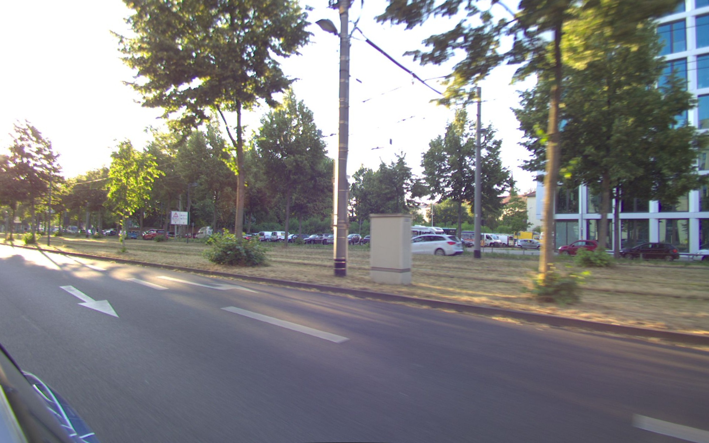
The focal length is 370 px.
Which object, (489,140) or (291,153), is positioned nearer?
(291,153)

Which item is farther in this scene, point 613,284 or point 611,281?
point 611,281

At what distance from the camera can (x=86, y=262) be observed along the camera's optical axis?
17005 mm

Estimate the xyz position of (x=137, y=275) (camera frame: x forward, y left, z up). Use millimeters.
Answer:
(11857, 6822, -1747)

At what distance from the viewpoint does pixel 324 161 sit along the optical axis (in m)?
29.4

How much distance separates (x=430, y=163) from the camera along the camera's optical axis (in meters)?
29.6

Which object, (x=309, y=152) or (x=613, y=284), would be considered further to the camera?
(x=309, y=152)

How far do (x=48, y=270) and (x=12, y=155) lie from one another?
25.8m

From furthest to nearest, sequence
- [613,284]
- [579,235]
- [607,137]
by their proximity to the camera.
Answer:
[579,235]
[607,137]
[613,284]

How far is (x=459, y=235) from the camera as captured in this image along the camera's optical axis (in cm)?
2240

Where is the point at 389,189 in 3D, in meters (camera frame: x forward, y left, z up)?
(21.02, -2.32, 1.69)

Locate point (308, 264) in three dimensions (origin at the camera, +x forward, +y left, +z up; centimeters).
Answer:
(1584, 173, -185)

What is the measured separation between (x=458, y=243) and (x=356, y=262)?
297 inches

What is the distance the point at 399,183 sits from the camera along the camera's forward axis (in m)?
20.4

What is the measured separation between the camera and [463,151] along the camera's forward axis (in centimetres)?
2830

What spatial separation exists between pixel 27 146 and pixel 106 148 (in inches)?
801

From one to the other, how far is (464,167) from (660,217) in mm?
18400

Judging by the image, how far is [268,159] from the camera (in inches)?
1061

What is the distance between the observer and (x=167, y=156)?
40371 mm

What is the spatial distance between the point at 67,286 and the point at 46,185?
29028mm

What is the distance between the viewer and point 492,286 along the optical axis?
9.57 metres

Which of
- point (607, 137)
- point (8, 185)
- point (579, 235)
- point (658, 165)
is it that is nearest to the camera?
point (607, 137)

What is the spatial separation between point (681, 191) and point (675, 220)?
1522 centimetres
